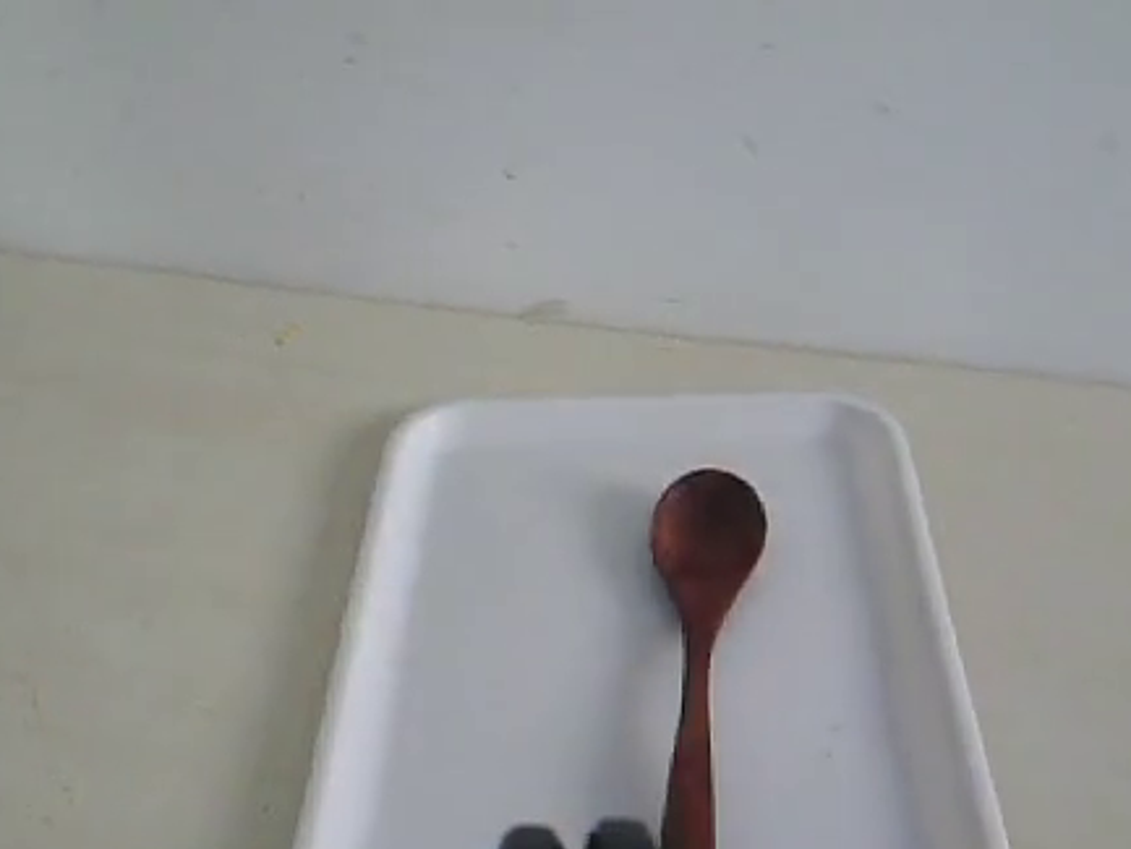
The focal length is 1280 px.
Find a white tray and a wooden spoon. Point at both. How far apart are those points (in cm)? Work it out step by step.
White tray: at (487, 730), depth ~ 40.9 cm
Wooden spoon: at (693, 709), depth ~ 40.3 cm
Offset in the image plane ~ 6.6 cm
Depth offset = 40.9 - 40.3 = 0.6 cm
Straight-line distance = sqrt(offset in the image plane**2 + depth offset**2) = sqrt(6.6**2 + 0.6**2) = 6.6 cm
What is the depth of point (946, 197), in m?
0.48
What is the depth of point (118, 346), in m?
0.57
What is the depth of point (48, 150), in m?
0.58
